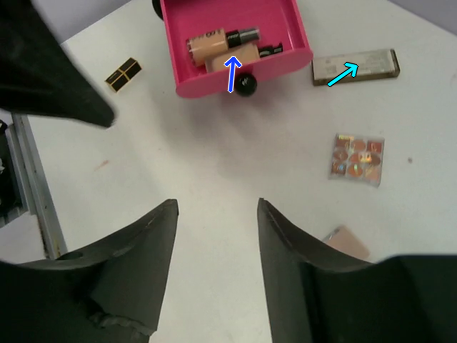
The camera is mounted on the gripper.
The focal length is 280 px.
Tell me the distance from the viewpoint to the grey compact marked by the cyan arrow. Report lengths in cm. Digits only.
45.0
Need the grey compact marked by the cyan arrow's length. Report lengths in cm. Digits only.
13.1
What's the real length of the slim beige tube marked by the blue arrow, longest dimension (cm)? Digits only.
6.8
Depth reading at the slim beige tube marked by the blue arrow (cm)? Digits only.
34.9
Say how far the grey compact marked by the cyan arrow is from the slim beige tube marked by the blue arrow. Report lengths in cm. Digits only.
22.7
